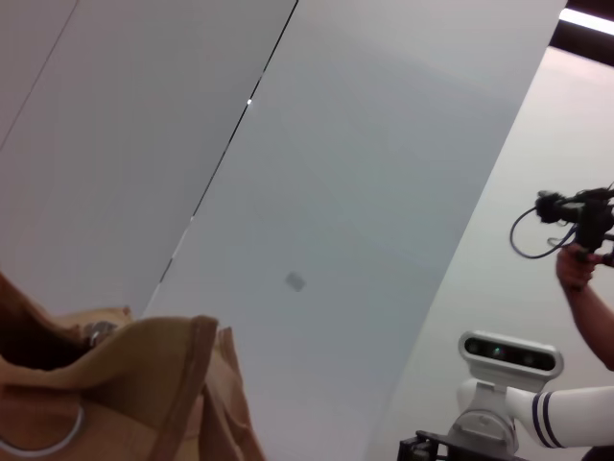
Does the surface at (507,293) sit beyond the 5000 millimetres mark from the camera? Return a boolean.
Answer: False
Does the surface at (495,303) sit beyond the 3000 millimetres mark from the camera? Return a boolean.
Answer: False
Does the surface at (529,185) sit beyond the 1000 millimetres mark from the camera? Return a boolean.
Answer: True
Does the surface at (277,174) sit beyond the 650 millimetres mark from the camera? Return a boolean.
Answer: True
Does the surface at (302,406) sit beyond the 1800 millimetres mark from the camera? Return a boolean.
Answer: False
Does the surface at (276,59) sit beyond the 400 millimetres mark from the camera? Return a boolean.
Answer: True
